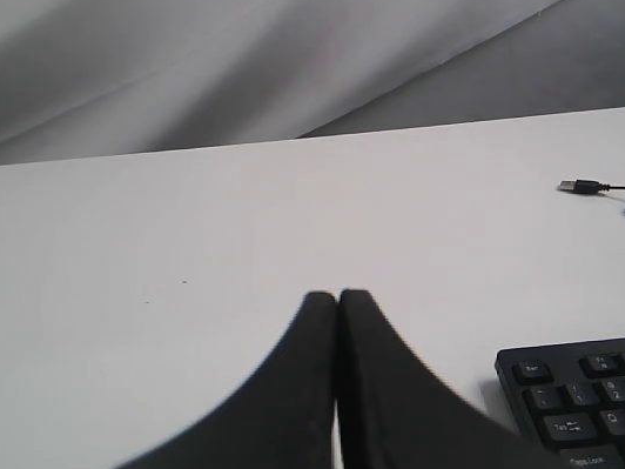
Input: Could you estimate how far the surface at (448,132) is from the camera (meters)? Just the number.
Output: 0.638
Input: What's the camera depth reading for the surface at (373,241) (meters)? Just the number.
Output: 0.478
Input: How much greater is the camera distance to the surface at (610,98) than to the surface at (445,427) (meters)? Just the number.
Output: 0.867
Input: How far is the surface at (373,241) to the surface at (610,98) (meters)? Just the number.
Output: 0.675
Input: Quick one: depth of the surface at (499,101) (meters)? Just the number.
Output: 0.916
Input: For this image, determine the depth of the surface at (471,243). In meters, please. Just the number.
Output: 0.472
Input: what depth is the surface at (240,175) at
In meters, please. Just the number.
Output: 0.568
Input: How far apart are the surface at (499,101) and the surface at (448,132) in real space, point to point (meters)? Just the number.
Output: 0.332
